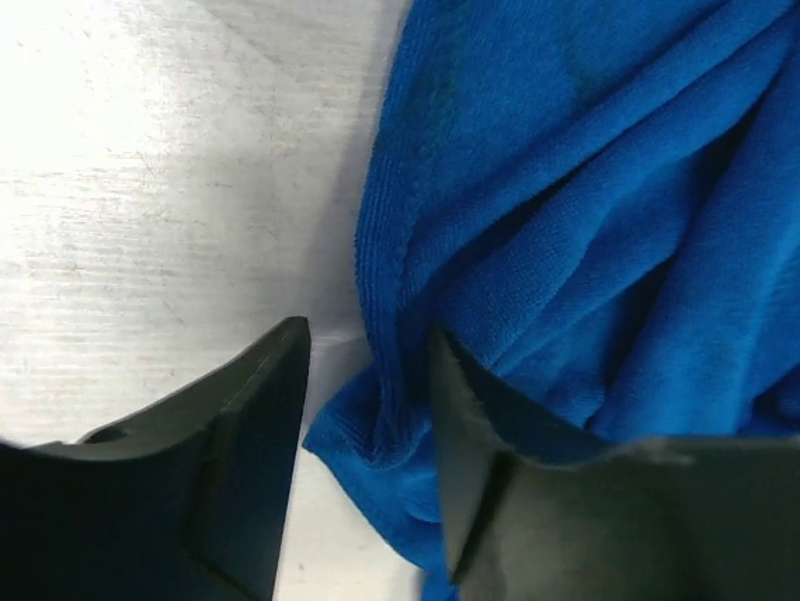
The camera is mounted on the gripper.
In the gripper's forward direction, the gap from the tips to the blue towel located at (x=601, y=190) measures 2.4 centimetres.
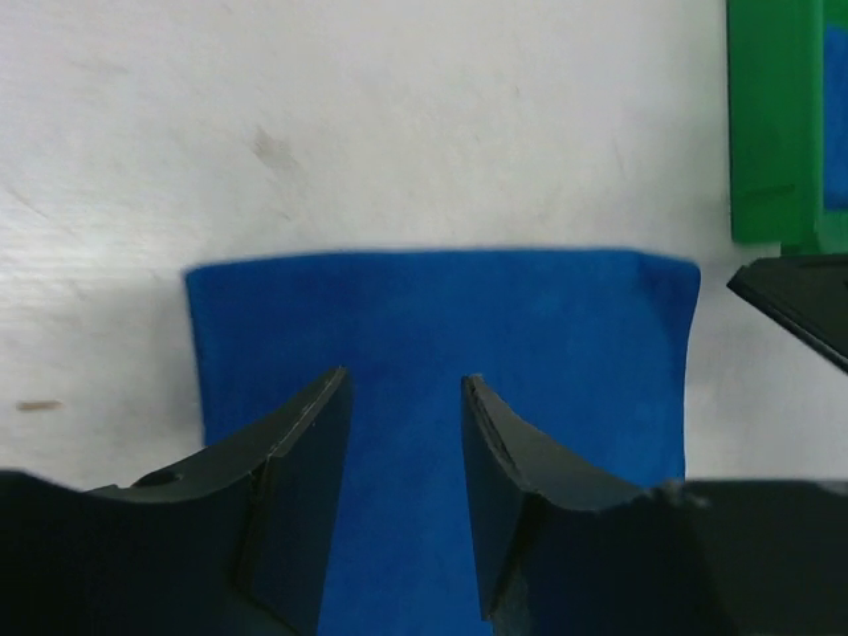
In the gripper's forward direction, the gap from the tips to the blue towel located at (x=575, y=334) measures 11.0 centimetres.
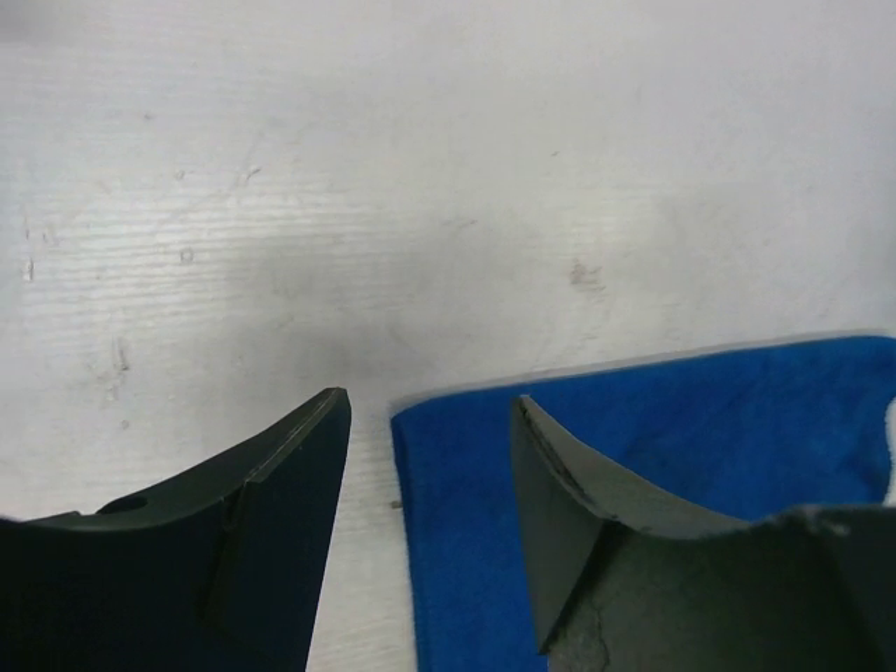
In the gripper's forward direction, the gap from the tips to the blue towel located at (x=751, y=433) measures 6.8 centimetres.
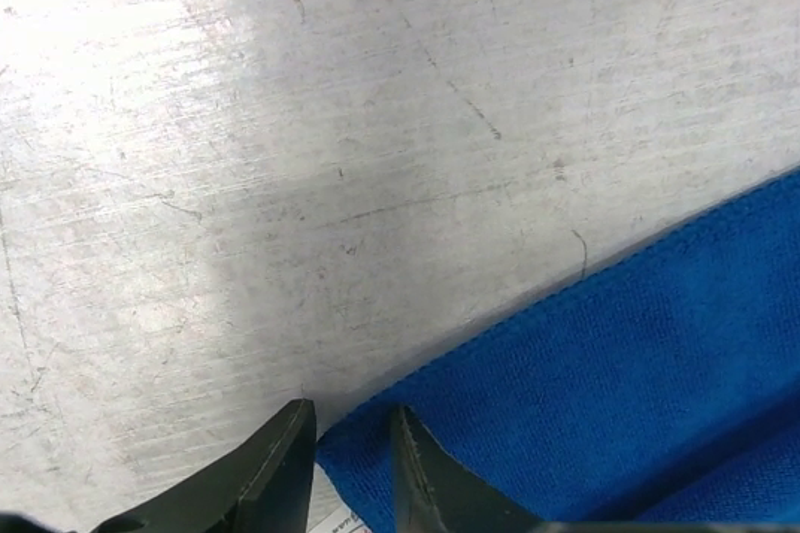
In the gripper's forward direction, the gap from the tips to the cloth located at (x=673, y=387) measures 1.1 centimetres.
